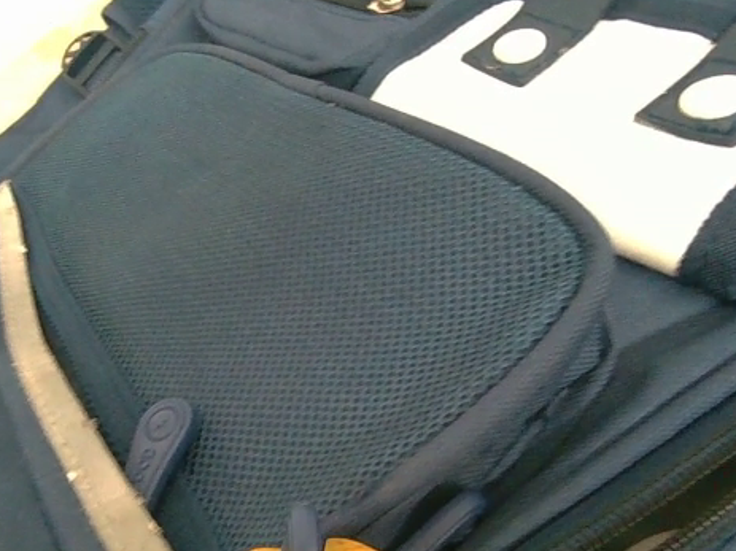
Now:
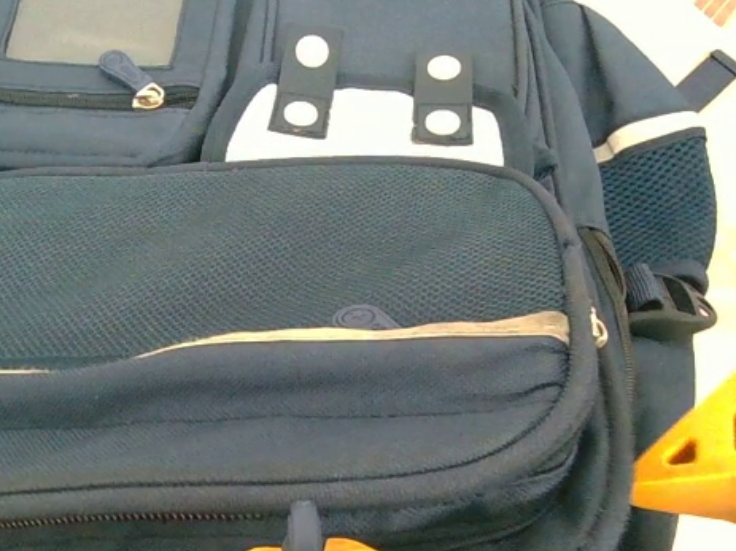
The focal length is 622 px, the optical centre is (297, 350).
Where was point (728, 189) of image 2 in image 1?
out of view
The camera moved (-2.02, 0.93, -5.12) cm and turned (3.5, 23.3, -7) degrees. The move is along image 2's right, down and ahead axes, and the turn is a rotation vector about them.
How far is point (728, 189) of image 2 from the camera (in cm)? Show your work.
Same point in image 1: out of view, so can't triangulate
Estimated depth ≈ 38.6 cm
